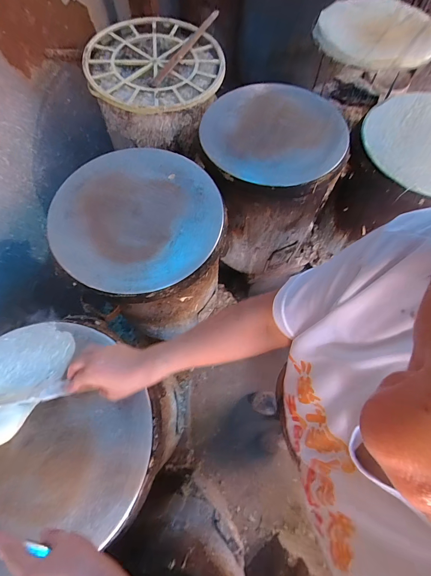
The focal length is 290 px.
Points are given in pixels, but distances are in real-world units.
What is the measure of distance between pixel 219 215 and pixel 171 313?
286 millimetres

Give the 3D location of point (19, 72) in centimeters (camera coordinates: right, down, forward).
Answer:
(-58.5, -64.1, 86.6)

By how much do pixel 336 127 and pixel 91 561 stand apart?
958mm

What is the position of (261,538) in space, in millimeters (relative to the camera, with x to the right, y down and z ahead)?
(184, 988, 1150)

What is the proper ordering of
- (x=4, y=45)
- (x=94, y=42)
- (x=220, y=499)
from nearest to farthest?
(x=4, y=45)
(x=94, y=42)
(x=220, y=499)

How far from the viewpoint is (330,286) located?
0.269 metres

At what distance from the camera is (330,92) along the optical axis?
3.816 feet

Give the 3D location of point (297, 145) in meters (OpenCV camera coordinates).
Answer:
(0.208, -0.358, 0.732)

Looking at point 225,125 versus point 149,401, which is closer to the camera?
point 149,401

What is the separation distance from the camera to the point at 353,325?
24.5cm

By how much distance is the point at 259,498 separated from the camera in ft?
3.964

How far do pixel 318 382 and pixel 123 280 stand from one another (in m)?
0.424

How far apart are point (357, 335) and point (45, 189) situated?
1.099 meters

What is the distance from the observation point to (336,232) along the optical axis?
1023 mm

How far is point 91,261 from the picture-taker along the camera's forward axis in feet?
1.949

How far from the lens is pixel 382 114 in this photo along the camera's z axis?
2.604 ft

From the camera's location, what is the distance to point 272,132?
2.458 ft

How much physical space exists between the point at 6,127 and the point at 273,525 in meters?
1.686

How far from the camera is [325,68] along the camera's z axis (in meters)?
1.147

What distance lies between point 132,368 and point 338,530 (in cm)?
29.7

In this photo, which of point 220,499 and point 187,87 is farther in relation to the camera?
point 220,499

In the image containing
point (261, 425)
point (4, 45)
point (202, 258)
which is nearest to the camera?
point (202, 258)

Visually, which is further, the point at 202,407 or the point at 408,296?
the point at 202,407
